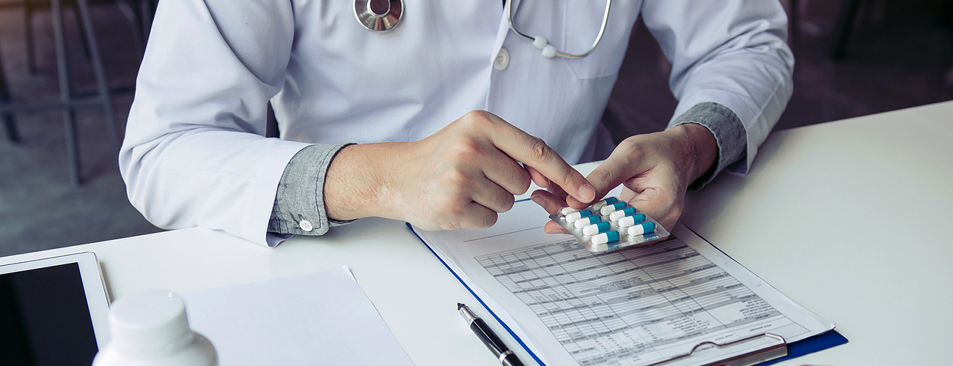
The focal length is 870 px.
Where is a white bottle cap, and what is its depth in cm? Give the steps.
Position in the image: (149, 322)
Edge pixels: (110, 322), (188, 321)
Apparent span = √((188 - 110)² + (322 - 321)²) = 78 px
Physical span ≈ 3.6 cm
Depth = focal length × physical span / apparent span = 870 × 3.6 / 78 = 40.2 cm
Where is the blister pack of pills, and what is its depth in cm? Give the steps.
Position in the image: (609, 225)
Edge pixels: (549, 217), (668, 232)
Apparent span = √((668 - 549)² + (232 - 217)²) = 120 px
Physical span ≈ 9.4 cm
Depth = focal length × physical span / apparent span = 870 × 9.4 / 120 = 68.2 cm
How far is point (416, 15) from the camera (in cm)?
88.5
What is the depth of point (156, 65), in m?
0.81
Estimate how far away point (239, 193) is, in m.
0.76
